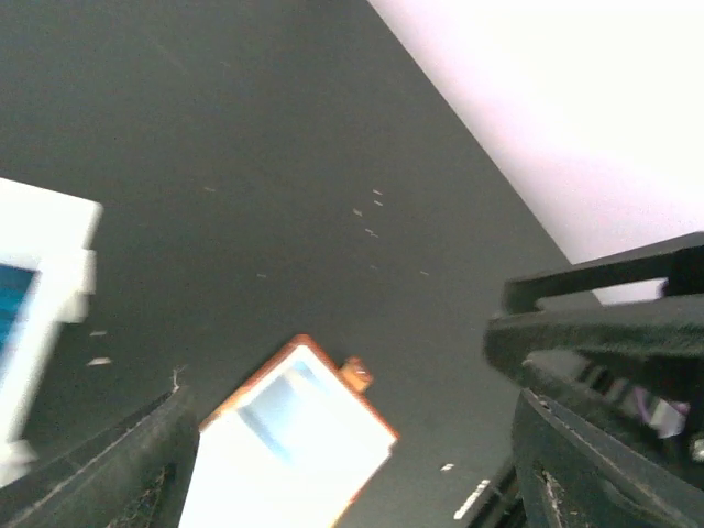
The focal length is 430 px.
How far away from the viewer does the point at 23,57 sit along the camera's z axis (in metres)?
0.322

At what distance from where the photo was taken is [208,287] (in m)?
0.313

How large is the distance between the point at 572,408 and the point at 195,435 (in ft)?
0.368

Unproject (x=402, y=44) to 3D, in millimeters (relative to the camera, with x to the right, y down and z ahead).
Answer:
(89, -320, 604)

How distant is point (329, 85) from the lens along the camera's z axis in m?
0.482

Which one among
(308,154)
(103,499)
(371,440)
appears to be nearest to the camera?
(103,499)

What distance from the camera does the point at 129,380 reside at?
0.870ft

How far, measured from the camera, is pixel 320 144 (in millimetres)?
433

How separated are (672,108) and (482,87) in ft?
0.728

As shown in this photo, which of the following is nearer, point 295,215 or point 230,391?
point 230,391

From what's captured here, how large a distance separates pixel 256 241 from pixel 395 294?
130 mm

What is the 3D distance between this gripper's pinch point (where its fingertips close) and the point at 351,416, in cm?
22.8

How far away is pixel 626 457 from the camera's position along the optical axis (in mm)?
65

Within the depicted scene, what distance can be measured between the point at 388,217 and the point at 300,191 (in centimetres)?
9.3

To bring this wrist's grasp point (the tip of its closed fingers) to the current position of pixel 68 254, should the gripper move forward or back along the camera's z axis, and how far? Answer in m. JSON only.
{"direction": "forward", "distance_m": 0.115}

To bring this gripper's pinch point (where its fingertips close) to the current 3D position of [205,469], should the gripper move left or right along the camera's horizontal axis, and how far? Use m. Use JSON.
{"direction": "left", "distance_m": 0.078}

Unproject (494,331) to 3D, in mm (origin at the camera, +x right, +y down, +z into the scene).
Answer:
(53, 19, 149)

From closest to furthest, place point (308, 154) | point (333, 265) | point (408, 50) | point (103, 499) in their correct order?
1. point (103, 499)
2. point (333, 265)
3. point (308, 154)
4. point (408, 50)

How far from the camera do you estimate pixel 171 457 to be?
8.5 centimetres

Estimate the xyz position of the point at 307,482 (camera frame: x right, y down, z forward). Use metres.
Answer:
(-0.019, 0.130, 0.277)

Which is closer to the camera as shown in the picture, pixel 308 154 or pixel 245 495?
pixel 245 495

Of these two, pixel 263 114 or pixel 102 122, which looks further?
pixel 263 114

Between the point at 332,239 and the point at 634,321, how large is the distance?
28.4cm

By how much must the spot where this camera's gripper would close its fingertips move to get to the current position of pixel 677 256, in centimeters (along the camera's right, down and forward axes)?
(12.5, -4.0, 6.3)

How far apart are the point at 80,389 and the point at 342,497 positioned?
0.560 feet

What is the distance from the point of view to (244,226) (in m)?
0.350

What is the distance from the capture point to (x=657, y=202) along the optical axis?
49.5cm
